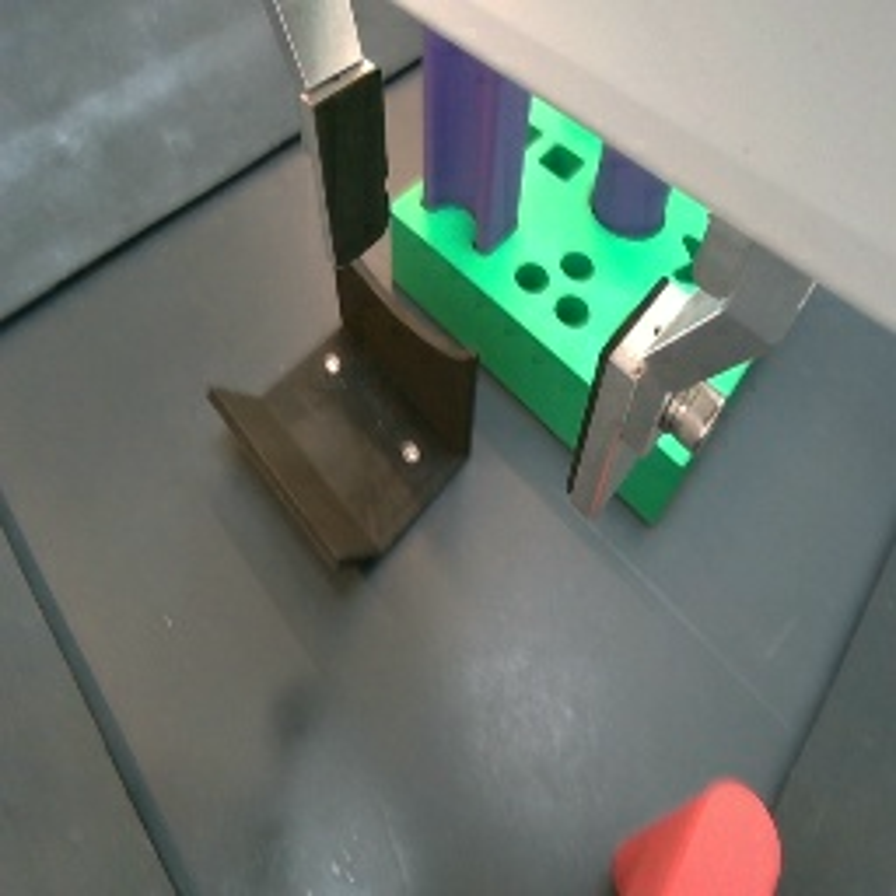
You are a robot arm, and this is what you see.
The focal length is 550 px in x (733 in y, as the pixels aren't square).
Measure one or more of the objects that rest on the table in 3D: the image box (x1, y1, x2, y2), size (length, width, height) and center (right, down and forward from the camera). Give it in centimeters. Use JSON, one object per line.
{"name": "black metal bracket", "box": [210, 262, 476, 564], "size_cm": [11.6, 10.6, 6.1], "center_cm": [-6.3, -1.5, 32.3]}

